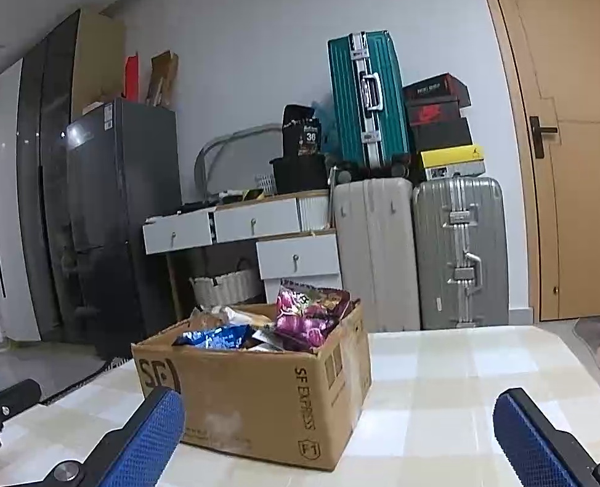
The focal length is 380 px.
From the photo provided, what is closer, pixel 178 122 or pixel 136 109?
pixel 136 109

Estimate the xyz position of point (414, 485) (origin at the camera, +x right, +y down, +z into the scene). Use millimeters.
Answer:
(89, 193, 248)

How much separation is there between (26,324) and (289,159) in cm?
286.4

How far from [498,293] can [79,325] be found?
9.243 feet

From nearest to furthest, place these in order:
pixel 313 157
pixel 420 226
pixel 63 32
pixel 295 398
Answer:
pixel 295 398
pixel 420 226
pixel 313 157
pixel 63 32

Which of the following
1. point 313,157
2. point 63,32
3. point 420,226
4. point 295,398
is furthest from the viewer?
point 63,32

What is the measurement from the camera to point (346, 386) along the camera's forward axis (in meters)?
0.35

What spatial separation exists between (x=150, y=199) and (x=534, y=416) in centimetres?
252.9

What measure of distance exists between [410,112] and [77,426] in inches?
75.28

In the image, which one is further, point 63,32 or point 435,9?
point 63,32

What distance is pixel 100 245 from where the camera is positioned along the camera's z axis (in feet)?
7.50

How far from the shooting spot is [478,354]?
0.49m

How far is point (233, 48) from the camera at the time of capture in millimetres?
2338

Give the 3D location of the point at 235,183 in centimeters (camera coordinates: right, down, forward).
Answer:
(-41.4, -38.2, 236.9)

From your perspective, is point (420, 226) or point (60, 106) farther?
point (60, 106)

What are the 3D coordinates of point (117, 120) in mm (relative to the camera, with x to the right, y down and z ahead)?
(-1140, -784, 2073)

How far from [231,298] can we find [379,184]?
1.04 metres

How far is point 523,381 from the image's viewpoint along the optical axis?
0.38 metres

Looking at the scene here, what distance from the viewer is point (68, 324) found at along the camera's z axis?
2.57 meters

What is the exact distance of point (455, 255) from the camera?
1.60 metres

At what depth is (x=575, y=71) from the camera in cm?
172.4

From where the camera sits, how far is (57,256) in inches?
98.10

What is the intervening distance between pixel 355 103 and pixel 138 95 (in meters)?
1.56
